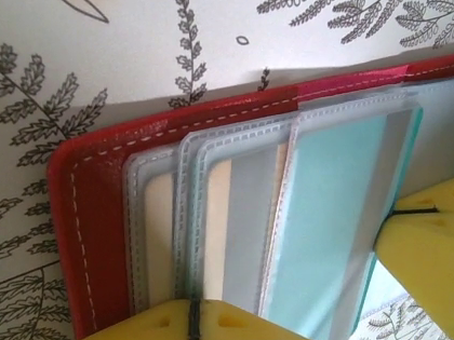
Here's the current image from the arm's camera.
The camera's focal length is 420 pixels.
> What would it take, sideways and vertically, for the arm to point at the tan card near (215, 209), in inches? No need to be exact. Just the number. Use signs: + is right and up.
0, 1
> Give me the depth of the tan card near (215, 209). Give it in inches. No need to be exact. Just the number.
3
